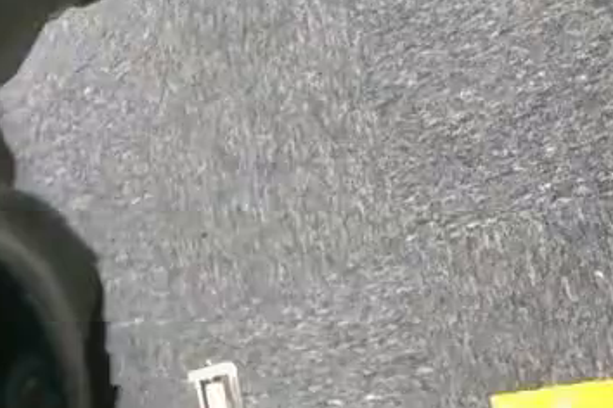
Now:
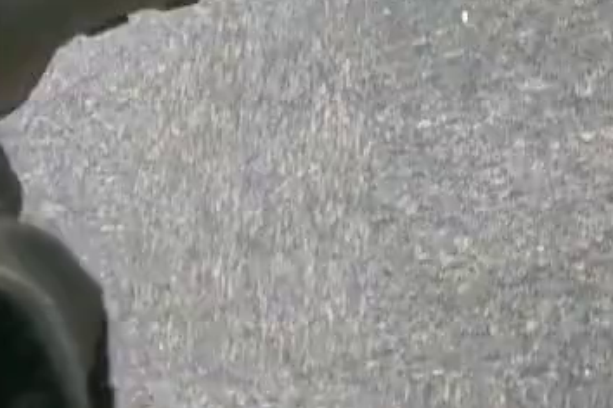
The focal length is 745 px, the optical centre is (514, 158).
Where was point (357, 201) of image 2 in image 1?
[359, 92]
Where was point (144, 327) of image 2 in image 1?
[194, 279]
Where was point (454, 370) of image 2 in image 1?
[488, 217]
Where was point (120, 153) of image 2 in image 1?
[128, 127]
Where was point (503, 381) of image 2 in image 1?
[536, 211]
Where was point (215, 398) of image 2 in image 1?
[275, 320]
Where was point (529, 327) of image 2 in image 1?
[548, 152]
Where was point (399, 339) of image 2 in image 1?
[430, 206]
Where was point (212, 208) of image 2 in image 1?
[226, 147]
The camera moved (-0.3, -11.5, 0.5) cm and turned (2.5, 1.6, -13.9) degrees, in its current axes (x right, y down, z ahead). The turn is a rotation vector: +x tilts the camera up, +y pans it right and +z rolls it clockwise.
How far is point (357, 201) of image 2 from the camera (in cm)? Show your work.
Match in image 1: (359, 92)
Lens distortion: small
Corrected for the turn = (359, 92) rotated by (-2.5, -1.6, 13.9) degrees = (355, 86)
Parallax in y = 86 - 201 = -115 px
Pixels from centre = 86 - 158 = -72 px
Depth = (focal length × move down - pixels from centre × move ahead) / parallax = (745 × (-11.5) - (-72) × 0.5) / (-115) = (-8567.5 - (-36)) / (-115) = -8531.5 / (-115) = 74.2 cm
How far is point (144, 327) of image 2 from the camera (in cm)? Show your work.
Match in image 1: (194, 279)
Lens distortion: small
Corrected for the turn = (194, 279) rotated by (-2.5, -1.6, 13.9) degrees = (143, 229)
Parallax in y = 229 - 327 = -98 px
Pixels from centre = 229 - 158 = 71 px
Depth = (focal length × move down - pixels from centre × move ahead) / parallax = (745 × (-11.5) - 71 × 0.5) / (-98) = (-8567.5 - 35.5) / (-98) = -8603 / (-98) = 87.8 cm
